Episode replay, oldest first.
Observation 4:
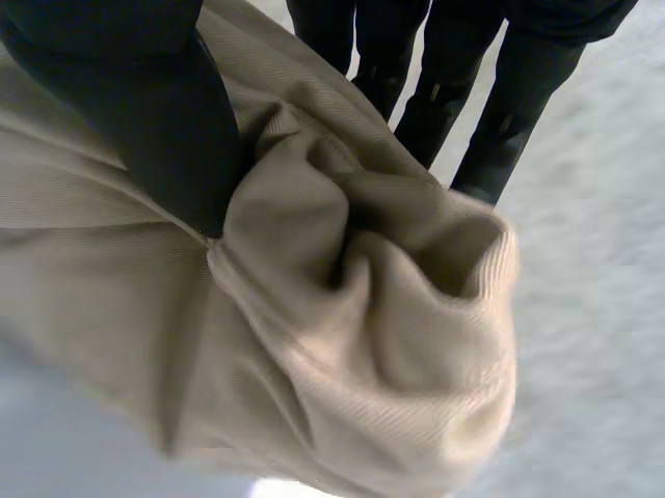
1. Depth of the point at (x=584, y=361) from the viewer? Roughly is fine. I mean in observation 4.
about 51cm
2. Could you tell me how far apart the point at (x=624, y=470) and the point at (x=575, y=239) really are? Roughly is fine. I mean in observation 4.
about 28cm
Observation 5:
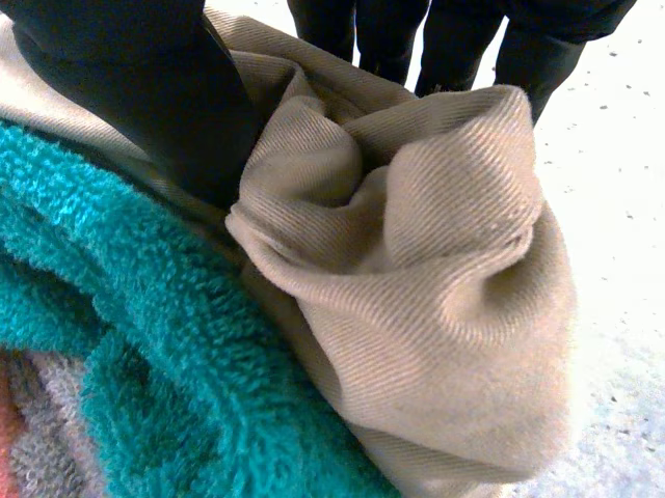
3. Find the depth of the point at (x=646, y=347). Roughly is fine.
about 50cm
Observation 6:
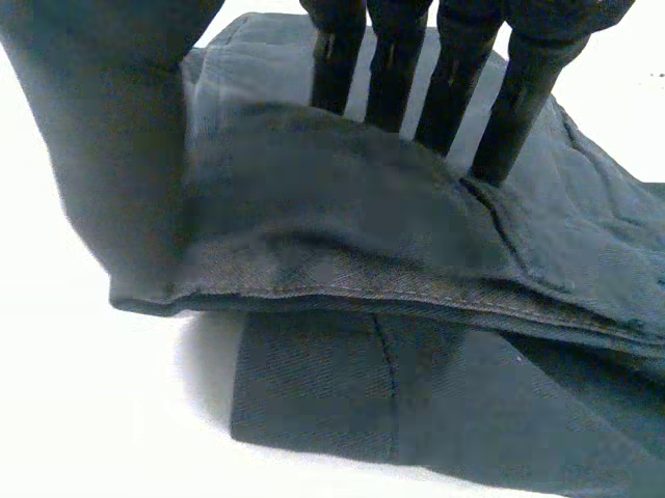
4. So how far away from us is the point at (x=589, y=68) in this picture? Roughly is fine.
about 51cm
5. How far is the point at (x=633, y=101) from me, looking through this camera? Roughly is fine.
about 50cm
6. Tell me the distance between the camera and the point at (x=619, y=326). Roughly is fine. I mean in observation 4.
about 50cm
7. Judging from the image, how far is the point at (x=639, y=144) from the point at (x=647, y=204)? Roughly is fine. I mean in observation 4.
about 8cm
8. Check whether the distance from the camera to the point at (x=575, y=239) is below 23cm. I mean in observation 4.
no
